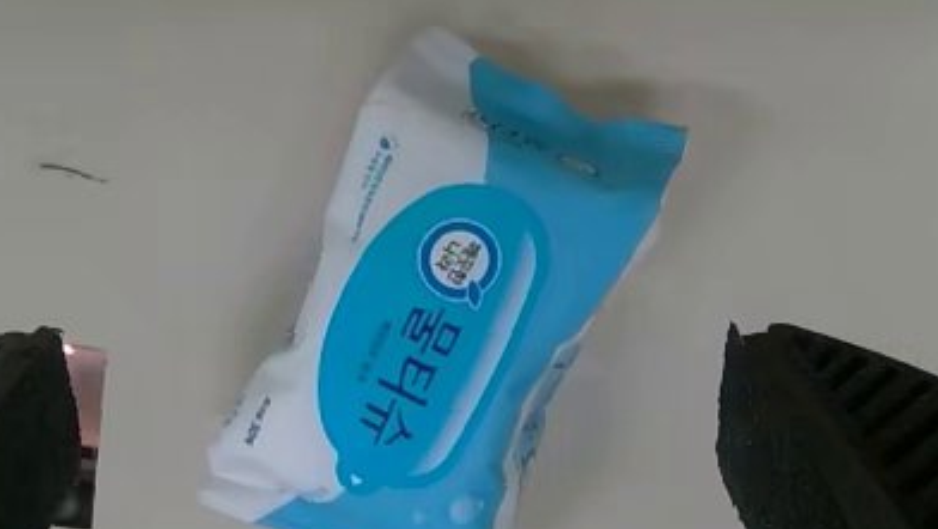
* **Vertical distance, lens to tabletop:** 28 centimeters
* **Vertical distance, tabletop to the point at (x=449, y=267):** 5 centimeters
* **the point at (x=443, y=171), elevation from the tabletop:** 4 centimeters
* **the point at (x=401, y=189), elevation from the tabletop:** 4 centimeters
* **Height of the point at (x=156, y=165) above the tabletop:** 0 centimeters
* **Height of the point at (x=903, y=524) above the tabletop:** 20 centimeters
